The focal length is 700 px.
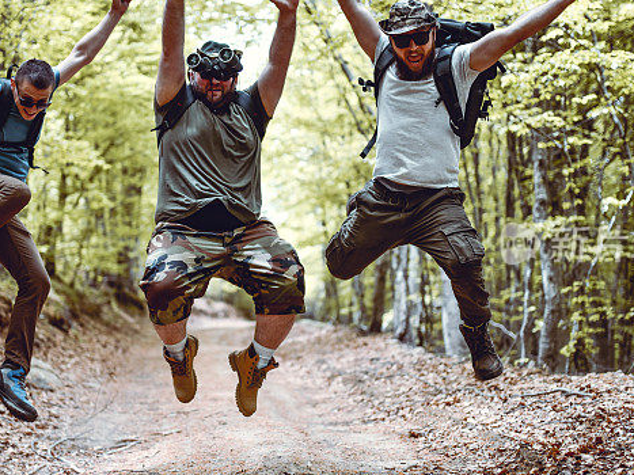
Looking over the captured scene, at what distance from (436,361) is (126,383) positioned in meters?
5.74

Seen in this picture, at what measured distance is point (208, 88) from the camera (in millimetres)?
4934

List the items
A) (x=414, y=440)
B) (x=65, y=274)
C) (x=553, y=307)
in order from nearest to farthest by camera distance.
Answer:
(x=414, y=440)
(x=553, y=307)
(x=65, y=274)

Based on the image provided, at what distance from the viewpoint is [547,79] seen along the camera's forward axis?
9548 millimetres

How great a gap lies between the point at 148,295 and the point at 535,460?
3.24 m

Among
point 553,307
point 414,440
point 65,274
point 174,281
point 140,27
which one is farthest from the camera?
point 65,274

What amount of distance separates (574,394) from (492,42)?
160 inches

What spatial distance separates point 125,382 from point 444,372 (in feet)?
20.0

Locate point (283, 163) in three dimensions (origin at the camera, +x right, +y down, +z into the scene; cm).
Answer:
(-96, -204, 1921)

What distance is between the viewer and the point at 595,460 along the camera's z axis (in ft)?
17.0

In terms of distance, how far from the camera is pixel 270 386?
43.8 feet

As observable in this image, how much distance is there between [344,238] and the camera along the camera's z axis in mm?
5007

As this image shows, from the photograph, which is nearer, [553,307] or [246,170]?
[246,170]

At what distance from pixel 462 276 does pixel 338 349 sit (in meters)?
12.5

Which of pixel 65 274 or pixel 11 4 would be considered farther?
pixel 65 274

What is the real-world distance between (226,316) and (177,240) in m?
41.4

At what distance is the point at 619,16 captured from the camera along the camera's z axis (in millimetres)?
9115

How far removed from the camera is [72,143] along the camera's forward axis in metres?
12.9

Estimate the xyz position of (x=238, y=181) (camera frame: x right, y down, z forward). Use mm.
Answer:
(-560, -398, 4900)

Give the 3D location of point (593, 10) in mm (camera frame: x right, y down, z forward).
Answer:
(3506, -2897, 9251)

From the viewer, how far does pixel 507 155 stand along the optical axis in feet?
55.6

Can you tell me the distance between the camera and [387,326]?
22467 millimetres

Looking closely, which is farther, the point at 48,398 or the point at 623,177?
the point at 623,177
